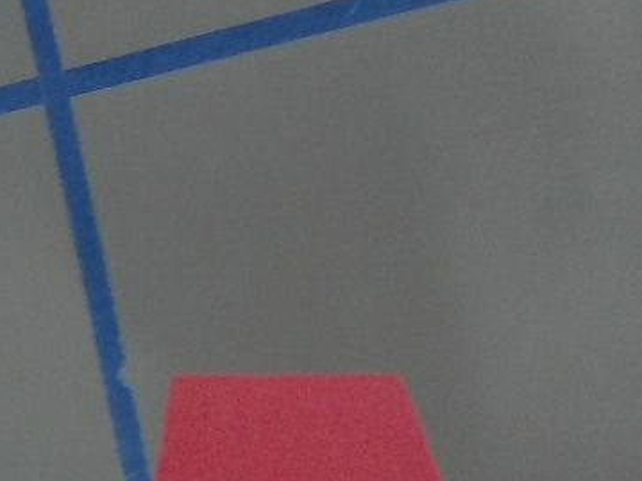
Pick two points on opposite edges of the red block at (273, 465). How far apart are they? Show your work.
True size: about 4.6 cm
Endpoints: (160, 465), (433, 465)
Apparent size = 433 - 160 = 273 px
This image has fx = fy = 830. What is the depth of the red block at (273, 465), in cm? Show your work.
Distance from the camera = focal length * true size / apparent size = 830 * 4.6 / 273 = 14.0 cm
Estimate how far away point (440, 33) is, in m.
0.269
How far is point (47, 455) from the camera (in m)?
0.293
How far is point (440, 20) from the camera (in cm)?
26.9
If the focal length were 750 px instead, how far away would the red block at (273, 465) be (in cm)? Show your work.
Distance from the camera = focal length * true size / apparent size = 750 * 4.6 / 273 = 12.6 cm
